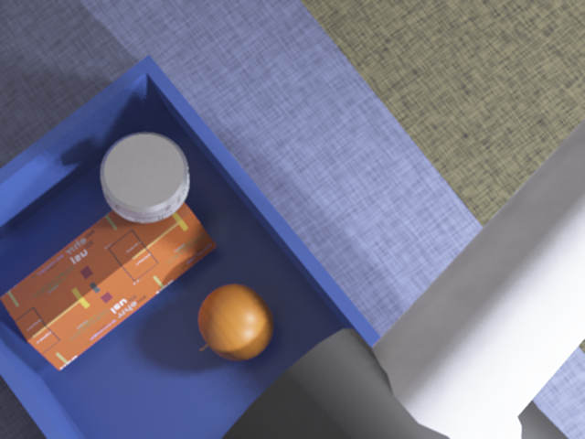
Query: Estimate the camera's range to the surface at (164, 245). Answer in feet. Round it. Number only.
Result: 5
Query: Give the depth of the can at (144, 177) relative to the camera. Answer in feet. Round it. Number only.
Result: 5
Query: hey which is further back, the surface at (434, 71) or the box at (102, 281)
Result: surface at (434, 71)
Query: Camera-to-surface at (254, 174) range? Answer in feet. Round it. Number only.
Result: 5
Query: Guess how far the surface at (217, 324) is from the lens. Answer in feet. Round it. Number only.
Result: 5
